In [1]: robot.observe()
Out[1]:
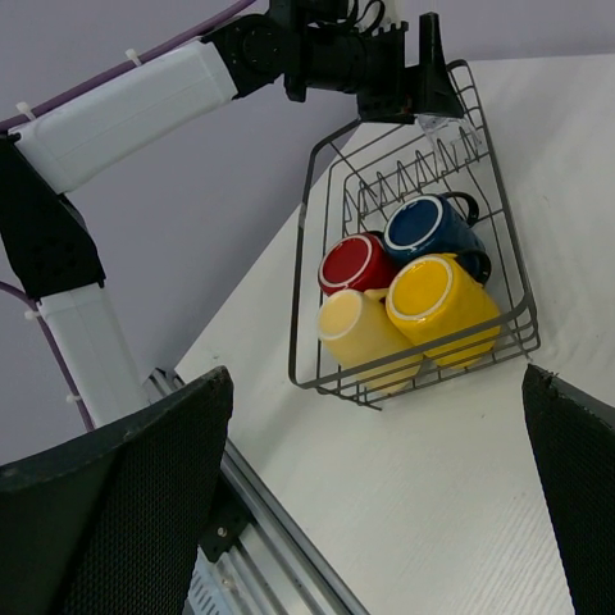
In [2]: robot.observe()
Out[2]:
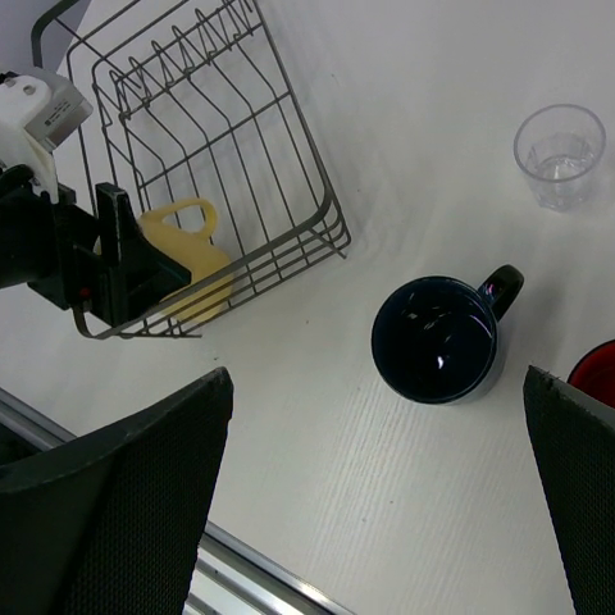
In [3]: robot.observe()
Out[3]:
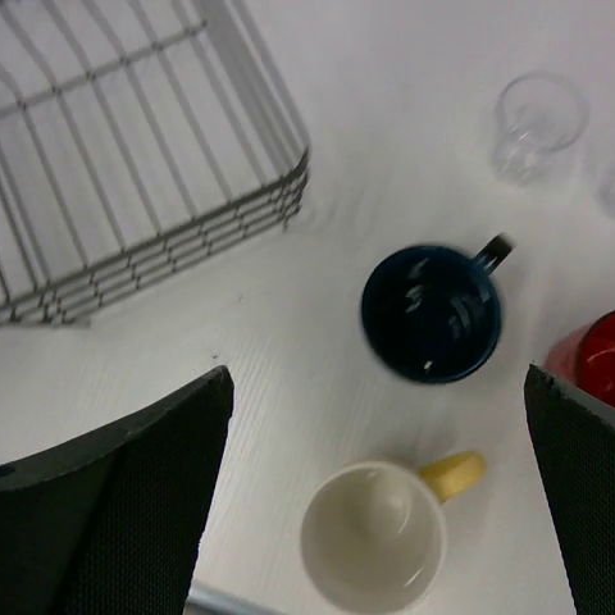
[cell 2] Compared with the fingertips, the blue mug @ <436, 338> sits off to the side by 0.048 metres to the right.
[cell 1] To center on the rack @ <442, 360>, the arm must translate right.
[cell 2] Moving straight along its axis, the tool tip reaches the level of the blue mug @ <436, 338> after 0.171 metres.
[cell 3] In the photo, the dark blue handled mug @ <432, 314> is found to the right of the gripper.
